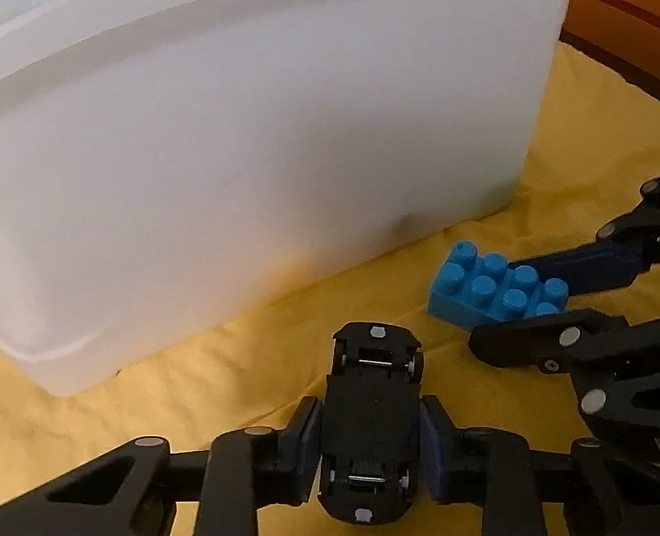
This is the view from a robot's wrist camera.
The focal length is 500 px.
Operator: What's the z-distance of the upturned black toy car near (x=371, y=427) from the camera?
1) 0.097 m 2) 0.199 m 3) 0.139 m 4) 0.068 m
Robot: 3)
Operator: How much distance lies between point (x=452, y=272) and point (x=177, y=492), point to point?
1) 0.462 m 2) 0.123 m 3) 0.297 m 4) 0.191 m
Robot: 2)
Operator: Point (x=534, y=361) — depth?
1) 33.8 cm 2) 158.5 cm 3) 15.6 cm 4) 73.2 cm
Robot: 3)
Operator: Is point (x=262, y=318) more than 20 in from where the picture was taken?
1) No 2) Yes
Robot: 1)
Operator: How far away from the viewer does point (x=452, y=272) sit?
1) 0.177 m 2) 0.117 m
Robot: 1)
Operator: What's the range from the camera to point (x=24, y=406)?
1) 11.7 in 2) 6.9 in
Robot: 2)
